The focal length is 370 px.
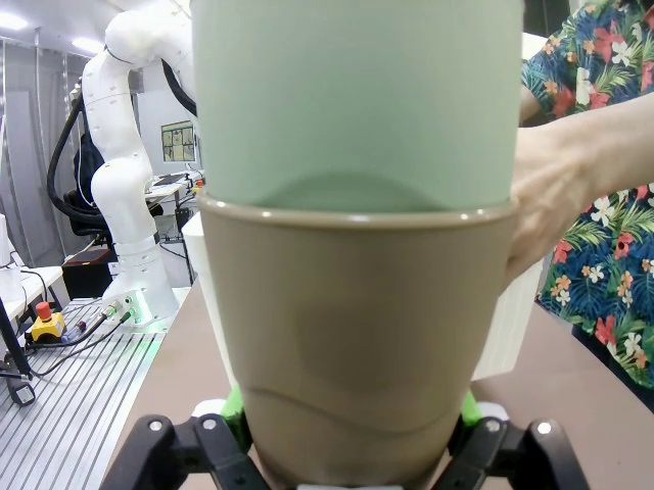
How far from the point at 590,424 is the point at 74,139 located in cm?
482.0

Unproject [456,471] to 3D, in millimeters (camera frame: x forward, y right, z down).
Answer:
(76, 32, 54)

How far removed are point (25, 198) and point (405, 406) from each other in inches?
158.34

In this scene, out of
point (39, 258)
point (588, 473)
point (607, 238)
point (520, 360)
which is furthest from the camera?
point (39, 258)

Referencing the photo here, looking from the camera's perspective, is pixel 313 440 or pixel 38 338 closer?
pixel 313 440

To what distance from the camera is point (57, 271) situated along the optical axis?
0.90 meters

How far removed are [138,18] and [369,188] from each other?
0.80 m

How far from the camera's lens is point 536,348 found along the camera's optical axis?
432 mm

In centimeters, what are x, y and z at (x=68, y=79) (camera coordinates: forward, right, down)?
(326.7, -315.1, -216.4)

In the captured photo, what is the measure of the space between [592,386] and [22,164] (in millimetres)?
4166

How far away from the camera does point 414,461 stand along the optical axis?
0.09 metres

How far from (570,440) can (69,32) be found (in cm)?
475.9

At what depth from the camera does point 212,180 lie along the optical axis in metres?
0.07

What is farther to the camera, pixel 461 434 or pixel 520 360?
pixel 520 360

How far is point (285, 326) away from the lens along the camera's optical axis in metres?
0.07

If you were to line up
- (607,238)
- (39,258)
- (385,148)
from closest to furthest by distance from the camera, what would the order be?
1. (385,148)
2. (607,238)
3. (39,258)

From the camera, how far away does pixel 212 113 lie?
6.3 cm

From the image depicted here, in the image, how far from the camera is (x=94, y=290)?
2.04 metres

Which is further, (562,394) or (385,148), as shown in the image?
(562,394)

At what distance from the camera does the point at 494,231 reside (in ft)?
0.21

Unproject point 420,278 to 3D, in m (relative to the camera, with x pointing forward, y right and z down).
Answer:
(0.061, 0.016, 0.004)

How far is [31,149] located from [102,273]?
2.10m

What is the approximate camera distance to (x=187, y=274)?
8.254 feet
